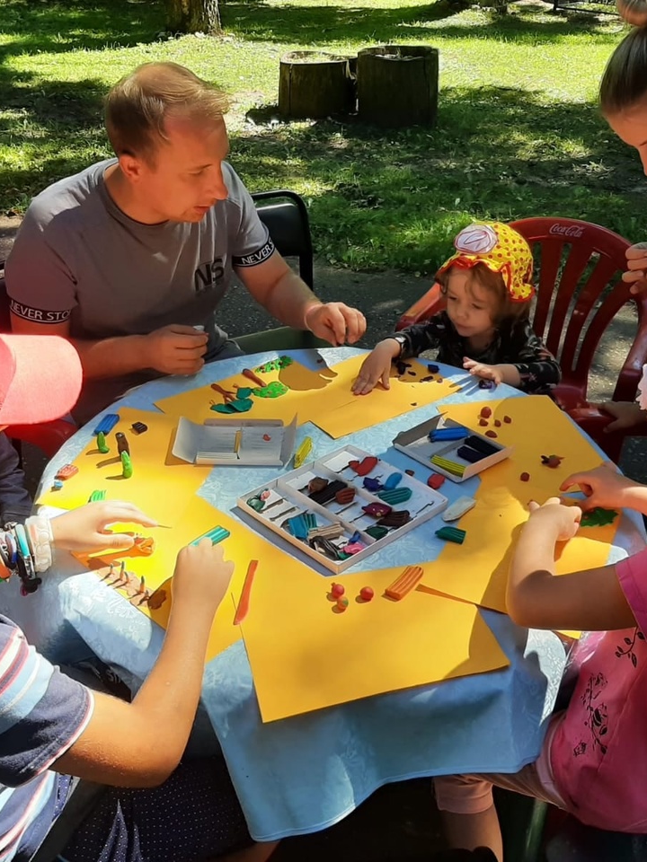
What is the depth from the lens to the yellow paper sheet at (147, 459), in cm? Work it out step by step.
Edge pixels: (52, 458), (203, 483)
Actual size across the view ~ 34.3 cm
Size in pixels = sqrt((203 - 52)**2 + (483 - 458)**2) = 153 px
Focal length ~ 830 px
Depth = focal length * actual size / size in pixels = 830 * 34.3 / 153 = 186.1 cm
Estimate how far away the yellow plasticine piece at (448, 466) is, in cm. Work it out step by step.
Edge pixels: (431, 459), (464, 472)
Actual size across the view ~ 8.1 cm
Size in pixels = sqrt((464 - 431)**2 + (472 - 459)**2) = 35 px
Depth = focal length * actual size / size in pixels = 830 * 8.1 / 35 = 192.1 cm
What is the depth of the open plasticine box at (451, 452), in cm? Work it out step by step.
Edge pixels: (392, 442), (509, 453)
Actual size across the view ~ 27.5 cm
Size in pixels = sqrt((509 - 392)**2 + (453 - 442)**2) = 118 px
Depth = focal length * actual size / size in pixels = 830 * 27.5 / 118 = 193.4 cm
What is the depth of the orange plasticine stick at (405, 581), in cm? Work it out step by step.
Edge pixels: (421, 566), (389, 599)
Actual size across the view ~ 8.4 cm
Size in pixels = sqrt((421 - 389)**2 + (599 - 566)**2) = 46 px
Depth = focal length * actual size / size in pixels = 830 * 8.4 / 46 = 151.6 cm
